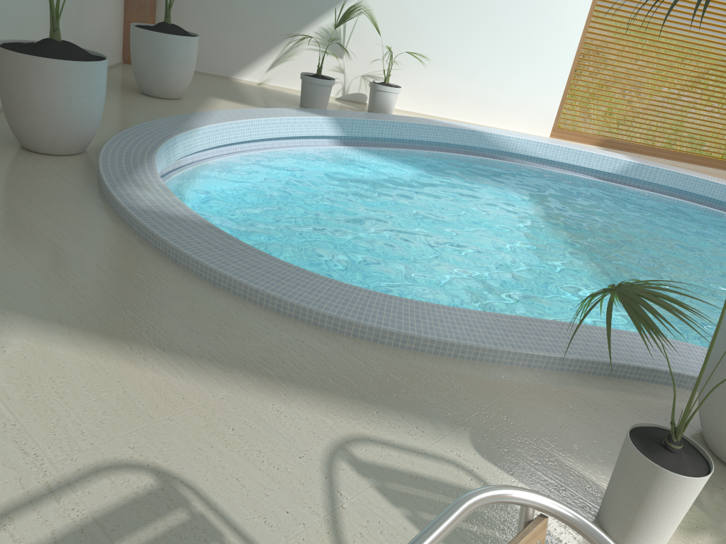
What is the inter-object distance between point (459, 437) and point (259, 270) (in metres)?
1.27

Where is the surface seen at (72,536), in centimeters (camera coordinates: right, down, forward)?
(-73, 67, 159)

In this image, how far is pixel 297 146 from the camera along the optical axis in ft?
22.0

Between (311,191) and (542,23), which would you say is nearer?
(311,191)

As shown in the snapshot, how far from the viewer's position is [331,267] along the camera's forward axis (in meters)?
4.03

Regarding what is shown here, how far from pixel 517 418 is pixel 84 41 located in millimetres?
6025

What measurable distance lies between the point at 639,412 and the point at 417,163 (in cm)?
482

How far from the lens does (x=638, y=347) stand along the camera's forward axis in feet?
9.98

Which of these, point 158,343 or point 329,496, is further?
point 158,343

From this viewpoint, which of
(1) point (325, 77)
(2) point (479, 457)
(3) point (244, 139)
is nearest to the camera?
(2) point (479, 457)

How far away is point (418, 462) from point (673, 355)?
1629mm

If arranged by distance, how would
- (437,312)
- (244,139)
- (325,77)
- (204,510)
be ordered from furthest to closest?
(325,77), (244,139), (437,312), (204,510)

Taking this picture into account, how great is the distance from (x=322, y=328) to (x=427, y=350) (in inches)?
18.6

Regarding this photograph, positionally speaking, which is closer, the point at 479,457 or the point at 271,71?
the point at 479,457

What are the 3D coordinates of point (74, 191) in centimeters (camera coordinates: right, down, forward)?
(-169, -47, 368)

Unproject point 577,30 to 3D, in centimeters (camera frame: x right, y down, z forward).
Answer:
(279, -315, 818)

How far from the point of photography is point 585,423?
8.19ft

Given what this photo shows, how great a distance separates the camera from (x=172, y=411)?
2.09 metres

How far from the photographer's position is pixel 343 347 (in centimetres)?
267

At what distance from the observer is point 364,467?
6.65 ft

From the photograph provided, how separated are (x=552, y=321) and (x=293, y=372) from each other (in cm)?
140

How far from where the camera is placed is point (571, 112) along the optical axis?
16.0m

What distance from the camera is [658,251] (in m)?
5.75
